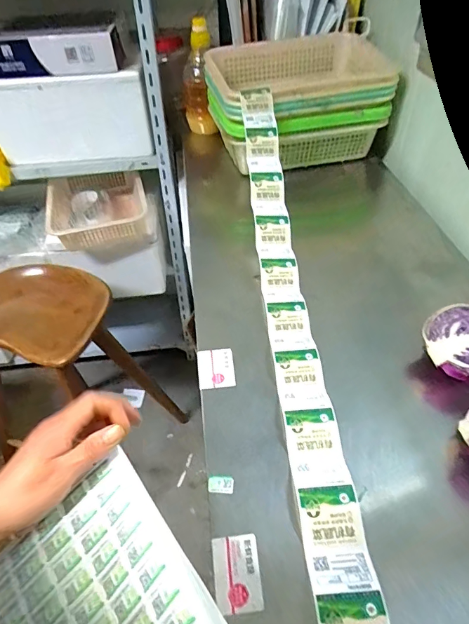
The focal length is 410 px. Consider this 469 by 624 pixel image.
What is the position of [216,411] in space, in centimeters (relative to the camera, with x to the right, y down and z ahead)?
(-2.1, 11.9, 49.0)

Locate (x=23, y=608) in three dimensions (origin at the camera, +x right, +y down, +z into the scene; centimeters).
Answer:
(-16.6, 23.3, 32.1)

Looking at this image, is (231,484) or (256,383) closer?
(231,484)

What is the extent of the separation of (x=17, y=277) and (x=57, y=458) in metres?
0.853

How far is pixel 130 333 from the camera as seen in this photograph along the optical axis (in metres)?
1.712

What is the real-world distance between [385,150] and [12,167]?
0.940 m

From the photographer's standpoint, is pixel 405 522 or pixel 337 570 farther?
pixel 405 522

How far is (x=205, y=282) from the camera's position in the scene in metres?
1.506

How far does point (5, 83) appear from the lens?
3.094ft

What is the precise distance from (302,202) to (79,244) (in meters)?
0.587

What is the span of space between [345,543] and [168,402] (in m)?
1.259

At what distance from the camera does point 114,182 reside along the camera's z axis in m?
1.247

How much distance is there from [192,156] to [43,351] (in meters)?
0.630

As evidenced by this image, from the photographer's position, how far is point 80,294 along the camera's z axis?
1030mm

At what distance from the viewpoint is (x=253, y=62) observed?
0.882 meters

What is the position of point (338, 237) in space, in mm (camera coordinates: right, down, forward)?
(226, -163, 894)

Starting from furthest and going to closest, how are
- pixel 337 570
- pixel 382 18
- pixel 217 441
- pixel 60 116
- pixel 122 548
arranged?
pixel 60 116
pixel 382 18
pixel 217 441
pixel 337 570
pixel 122 548

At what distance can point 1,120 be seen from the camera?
3.406ft

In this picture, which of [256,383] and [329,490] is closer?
[329,490]

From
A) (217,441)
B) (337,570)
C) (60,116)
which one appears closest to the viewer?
(337,570)

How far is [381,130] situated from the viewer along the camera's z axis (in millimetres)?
865

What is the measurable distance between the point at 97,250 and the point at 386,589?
1.022m

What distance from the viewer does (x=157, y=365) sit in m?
1.806
